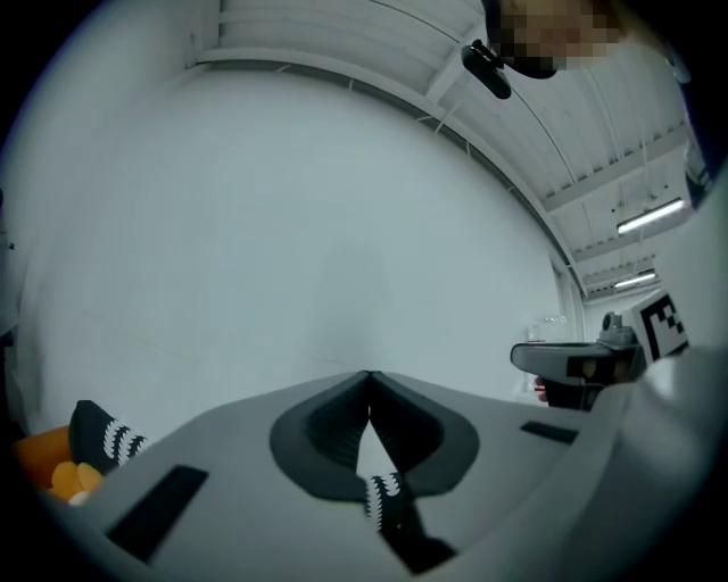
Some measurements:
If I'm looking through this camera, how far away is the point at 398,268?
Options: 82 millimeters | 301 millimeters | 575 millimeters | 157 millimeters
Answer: 575 millimeters
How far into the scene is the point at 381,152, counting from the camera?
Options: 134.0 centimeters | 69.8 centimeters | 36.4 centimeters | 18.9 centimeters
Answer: 69.8 centimeters
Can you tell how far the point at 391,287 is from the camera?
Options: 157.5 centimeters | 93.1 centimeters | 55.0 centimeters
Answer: 55.0 centimeters
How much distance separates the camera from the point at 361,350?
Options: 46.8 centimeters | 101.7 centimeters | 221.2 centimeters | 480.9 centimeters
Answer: 46.8 centimeters
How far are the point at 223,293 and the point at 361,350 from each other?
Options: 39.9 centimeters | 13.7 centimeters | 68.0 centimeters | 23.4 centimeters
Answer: 39.9 centimeters
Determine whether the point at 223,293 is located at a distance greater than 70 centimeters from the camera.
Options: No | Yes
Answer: No
